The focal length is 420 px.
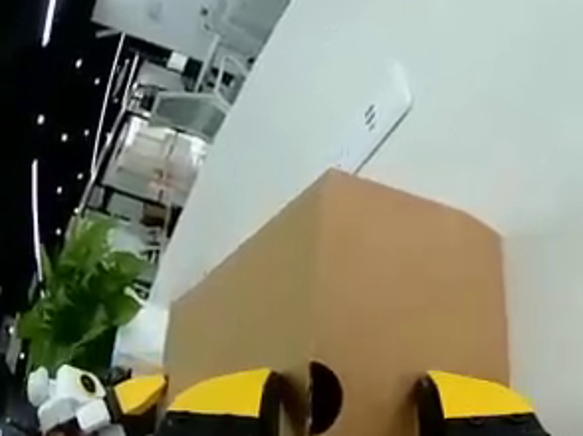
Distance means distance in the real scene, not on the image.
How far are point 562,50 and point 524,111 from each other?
0.123 feet

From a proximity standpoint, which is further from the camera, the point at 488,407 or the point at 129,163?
the point at 129,163

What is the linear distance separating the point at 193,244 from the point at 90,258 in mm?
311

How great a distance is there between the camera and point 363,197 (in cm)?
13.0

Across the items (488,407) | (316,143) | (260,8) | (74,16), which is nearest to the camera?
(488,407)

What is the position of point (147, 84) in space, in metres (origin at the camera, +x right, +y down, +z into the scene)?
(-1.991, -1.785, 5.265)

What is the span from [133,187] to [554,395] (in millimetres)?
6338

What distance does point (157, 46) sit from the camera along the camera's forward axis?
500.9 centimetres

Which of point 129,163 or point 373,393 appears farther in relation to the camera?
point 129,163

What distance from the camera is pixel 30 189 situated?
4.611 meters

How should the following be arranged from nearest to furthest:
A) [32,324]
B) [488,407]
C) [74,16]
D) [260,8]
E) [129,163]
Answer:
[488,407]
[32,324]
[260,8]
[74,16]
[129,163]

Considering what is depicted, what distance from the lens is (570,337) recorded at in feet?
0.417

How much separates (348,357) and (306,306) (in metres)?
0.018

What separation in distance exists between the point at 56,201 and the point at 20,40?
2.557 m

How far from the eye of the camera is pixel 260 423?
0.085 m

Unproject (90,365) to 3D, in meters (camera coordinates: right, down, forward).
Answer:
(-0.378, 0.279, 0.683)

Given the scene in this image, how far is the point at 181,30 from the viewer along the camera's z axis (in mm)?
4810

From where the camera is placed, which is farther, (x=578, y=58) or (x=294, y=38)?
(x=294, y=38)

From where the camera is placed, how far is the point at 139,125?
18.366ft

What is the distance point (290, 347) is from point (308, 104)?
402 mm

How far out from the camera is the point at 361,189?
0.431ft

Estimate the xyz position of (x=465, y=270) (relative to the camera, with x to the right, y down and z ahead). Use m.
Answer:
(0.064, 0.020, 0.146)

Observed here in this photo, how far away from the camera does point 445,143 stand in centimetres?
23.1
